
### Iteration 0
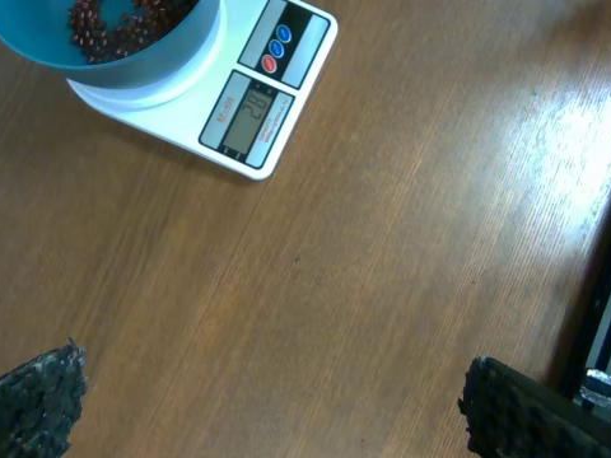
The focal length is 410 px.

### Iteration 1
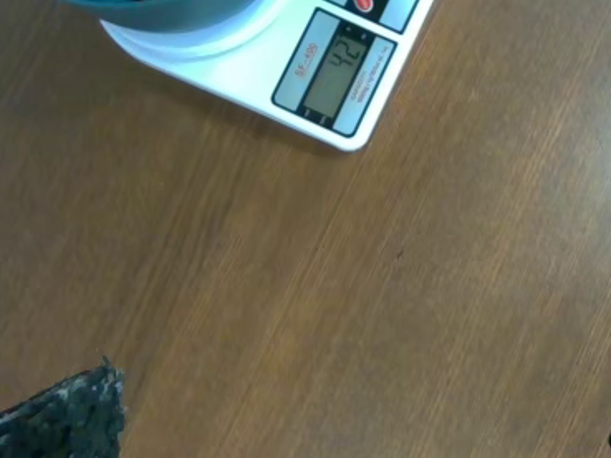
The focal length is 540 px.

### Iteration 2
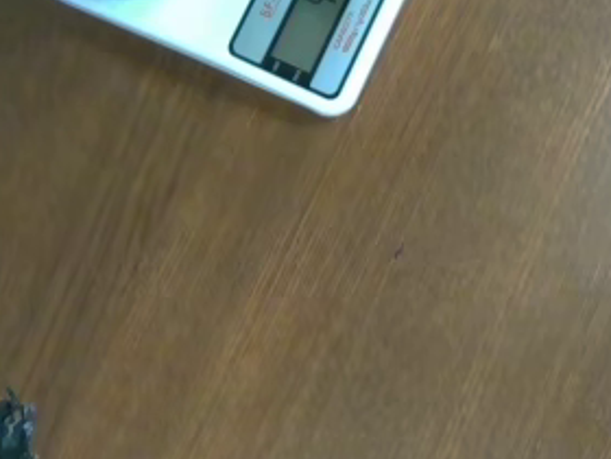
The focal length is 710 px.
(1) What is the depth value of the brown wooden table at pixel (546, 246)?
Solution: 315 millimetres
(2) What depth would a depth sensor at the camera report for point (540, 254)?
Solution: 315 millimetres
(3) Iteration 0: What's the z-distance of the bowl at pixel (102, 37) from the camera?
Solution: 316 millimetres
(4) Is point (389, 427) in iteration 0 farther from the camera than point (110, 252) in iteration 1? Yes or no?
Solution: no
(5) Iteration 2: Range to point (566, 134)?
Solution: 320 millimetres
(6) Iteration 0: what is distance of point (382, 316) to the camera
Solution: 320 millimetres
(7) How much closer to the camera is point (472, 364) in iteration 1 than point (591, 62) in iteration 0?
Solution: 46 millimetres
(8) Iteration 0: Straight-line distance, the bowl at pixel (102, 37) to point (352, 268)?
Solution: 269 millimetres
